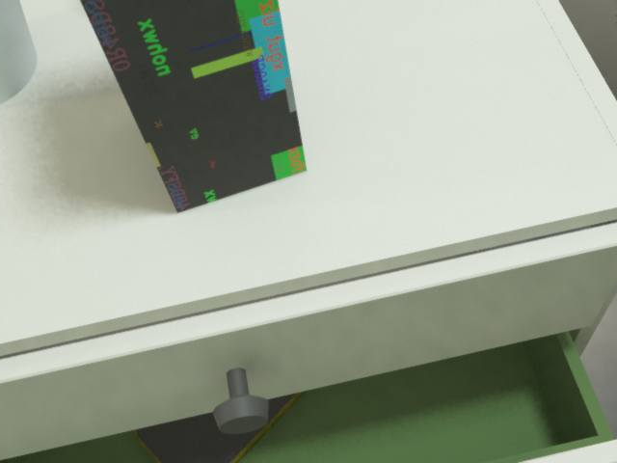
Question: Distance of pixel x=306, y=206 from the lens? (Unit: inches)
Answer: 13.6 inches.

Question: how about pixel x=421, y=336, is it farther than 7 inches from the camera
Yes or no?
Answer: Yes.

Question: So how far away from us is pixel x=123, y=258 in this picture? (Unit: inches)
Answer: 13.4 inches.

